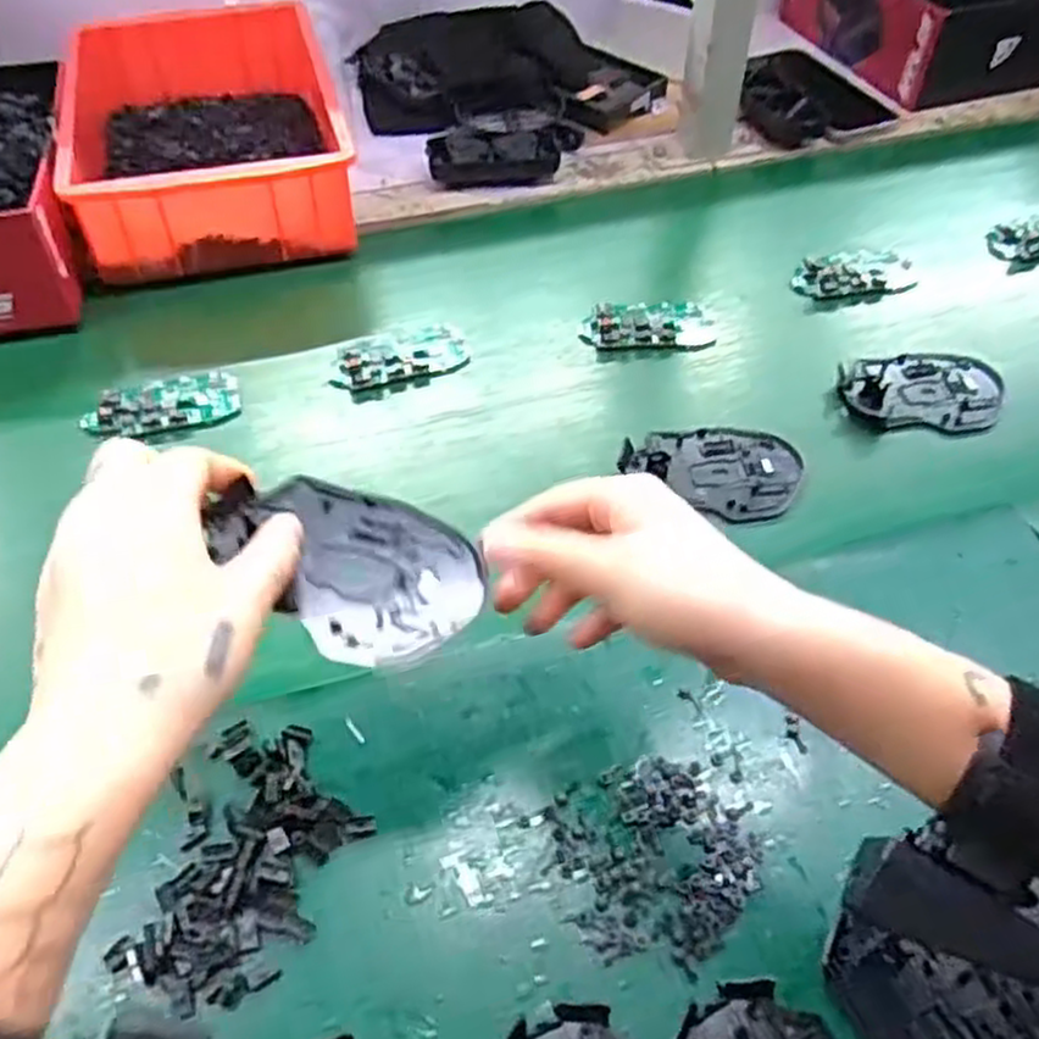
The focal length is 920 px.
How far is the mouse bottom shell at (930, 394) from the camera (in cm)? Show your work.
Edges: (835, 389), (1003, 398)
Actual size ≈ 11.6 cm
Size in pixels = √((1003 − 835)² + (398 − 389)²) = 168 px
Distance from the camera = focal length × actual size / size in pixels = 920 × 11.6 / 168 = 63.5 cm
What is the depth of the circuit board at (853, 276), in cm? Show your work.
Edges: (790, 284), (911, 268)
Actual size ≈ 9.4 cm
Size in pixels = √((911 − 790)² + (284 − 268)²) = 122 px
Distance from the camera = focal length × actual size / size in pixels = 920 × 9.4 / 122 = 70.9 cm
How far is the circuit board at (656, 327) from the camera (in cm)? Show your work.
Edges: (578, 334), (716, 332)
Actual size ≈ 10.0 cm
Size in pixels = √((716 − 578)² + (334 − 332)²) = 138 px
Distance from the camera = focal length × actual size / size in pixels = 920 × 10.0 / 138 = 66.7 cm
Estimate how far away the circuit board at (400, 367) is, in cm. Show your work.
Edges: (329, 379), (466, 343)
Actual size ≈ 10.0 cm
Size in pixels = √((466 − 329)² + (379 − 343)²) = 142 px
Distance from the camera = focal length × actual size / size in pixels = 920 × 10.0 / 142 = 64.8 cm
